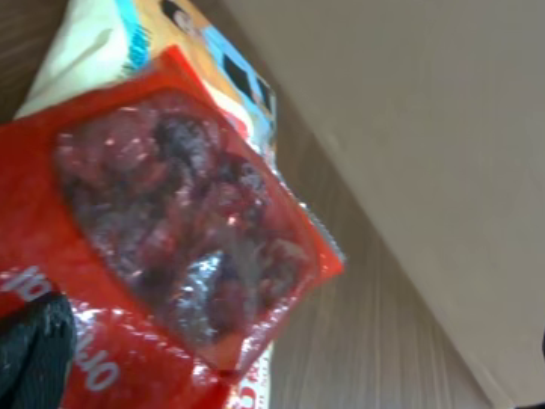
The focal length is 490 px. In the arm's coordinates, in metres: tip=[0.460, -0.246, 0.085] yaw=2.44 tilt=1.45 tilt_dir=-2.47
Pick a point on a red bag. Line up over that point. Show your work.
Red bag: at (107, 199)
Spot straight below the gripper: (141, 376)
Error right in the image ≈ -0.025 m
Error up in the image ≈ 0.035 m
Image right, in the arm's axes = (cos(yaw), sin(yaw)) = (cos(2.44), sin(2.44)) = (-0.764, 0.645)
Image up, in the arm's axes = (-sin(yaw), cos(yaw)) = (-0.645, -0.764)
Move = error right * image right + error up * image up = -0.025 * (-0.764, 0.645) + 0.035 * (-0.645, -0.764) = (-0.003, -0.043) m
Goal = tip + move = (0.460, -0.246) + (-0.003, -0.043) = (0.457, -0.289) m
Length of the move = sqrt((-0.003)^2 + (-0.043)^2) = 0.043 m
Lined up to begin with (within 0.02 m)? 0.043 >= 0.02, so no
